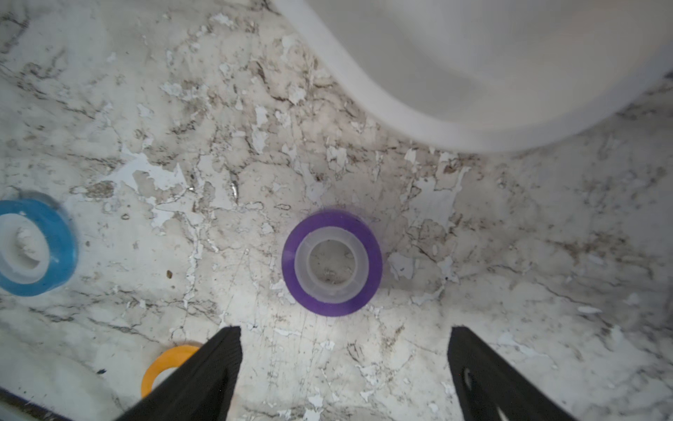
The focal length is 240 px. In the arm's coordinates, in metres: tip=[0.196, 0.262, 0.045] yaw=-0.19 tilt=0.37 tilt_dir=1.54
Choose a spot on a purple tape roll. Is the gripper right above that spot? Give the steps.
Purple tape roll: at (332, 264)
Where the gripper would land: (343, 303)
Gap right in the image ≈ -0.006 m
Gap up in the image ≈ 0.017 m
Image right, in the arm's axes = (cos(yaw), sin(yaw)) = (cos(-0.19), sin(-0.19)) = (0.982, -0.189)
Image up, in the arm's axes = (-sin(yaw), cos(yaw)) = (0.189, 0.982)
Move = gap right * image right + gap up * image up = -0.006 * (0.982, -0.189) + 0.017 * (0.189, 0.982) = (-0.003, 0.018) m
Target = tip + move = (0.196, 0.262) + (-0.003, 0.018) = (0.193, 0.280) m
Length of the move = sqrt((-0.003)^2 + 0.018^2) = 0.018 m
Lined up (within 0.02 m)? 0.018 < 0.02, so yes
